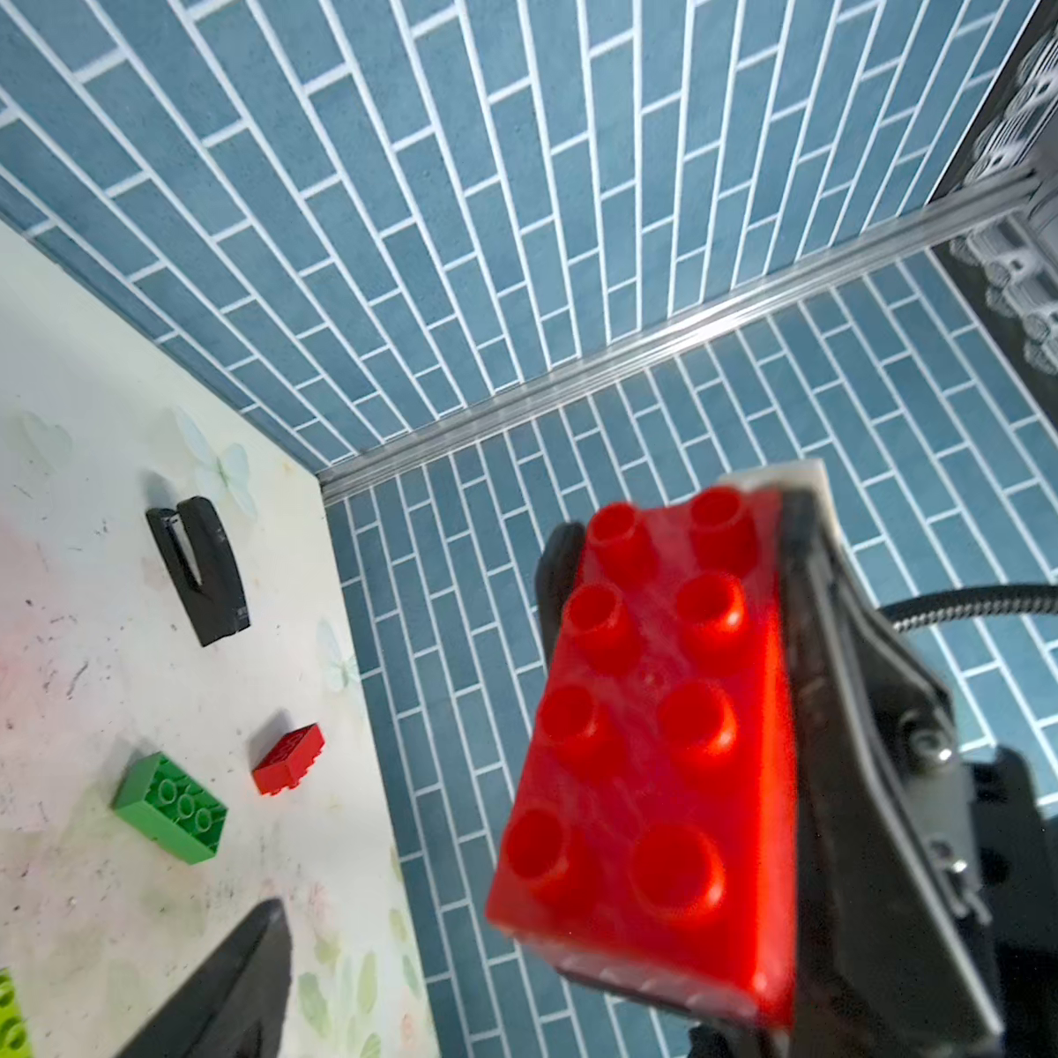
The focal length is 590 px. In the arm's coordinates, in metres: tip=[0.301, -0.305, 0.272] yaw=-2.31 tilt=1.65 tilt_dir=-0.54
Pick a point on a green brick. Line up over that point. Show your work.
Green brick: pixel (167, 806)
Spot straight below the gripper: left of the image
Offset right in the image: about 0.059 m
Offset up in the image: about 0.223 m
Image right, in the arm's axes = (cos(yaw), sin(yaw)) = (cos(-2.31), sin(-2.31)) = (-0.674, -0.739)
Image up, in the arm's axes = (-sin(yaw), cos(yaw)) = (0.739, -0.674)
Move = offset right * image right + offset up * image up = 0.059 * (-0.674, -0.739) + 0.223 * (0.739, -0.674) = (0.125, -0.194) m
Goal = tip + move = (0.301, -0.305) + (0.125, -0.194) = (0.426, -0.499) m
Length of the move = sqrt(0.125^2 + (-0.194)^2) = 0.231 m
Lined up to begin with (within 0.02 m)? 0.231 >= 0.02, so no
